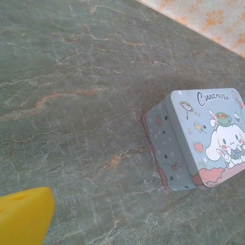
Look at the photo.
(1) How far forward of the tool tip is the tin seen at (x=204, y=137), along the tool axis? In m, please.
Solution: 0.158 m
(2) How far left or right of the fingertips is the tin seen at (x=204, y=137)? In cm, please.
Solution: right by 6.7 cm
